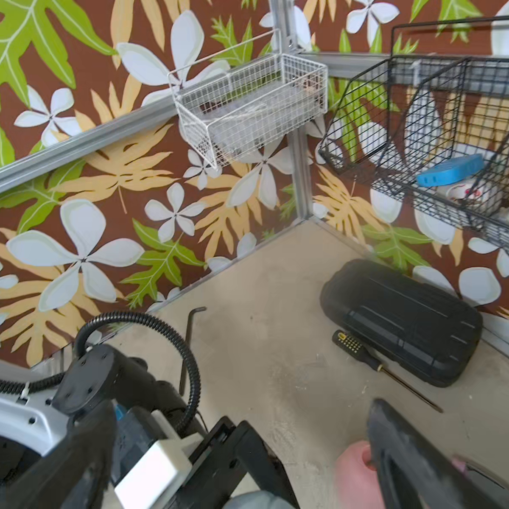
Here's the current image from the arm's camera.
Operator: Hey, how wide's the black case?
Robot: I'd estimate 143 millimeters.
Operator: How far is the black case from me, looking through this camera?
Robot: Its depth is about 489 millimeters.
